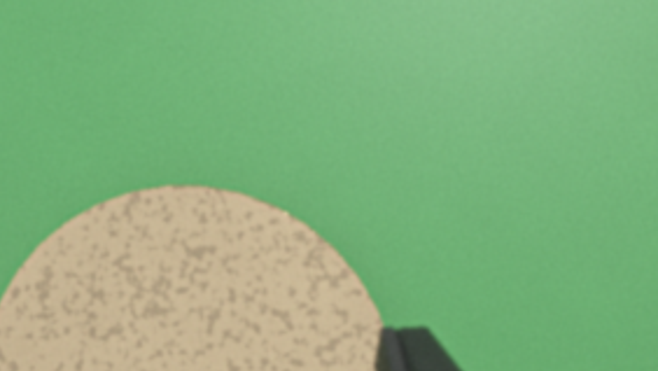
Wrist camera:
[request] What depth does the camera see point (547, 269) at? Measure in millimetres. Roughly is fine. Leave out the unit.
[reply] 210
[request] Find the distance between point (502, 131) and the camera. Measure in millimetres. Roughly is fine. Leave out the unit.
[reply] 207
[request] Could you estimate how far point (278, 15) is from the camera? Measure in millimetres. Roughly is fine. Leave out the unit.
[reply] 203
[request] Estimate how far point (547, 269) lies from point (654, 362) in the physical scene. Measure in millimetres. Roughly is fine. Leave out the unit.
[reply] 29
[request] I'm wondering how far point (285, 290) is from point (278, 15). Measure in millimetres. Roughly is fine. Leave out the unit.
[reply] 61
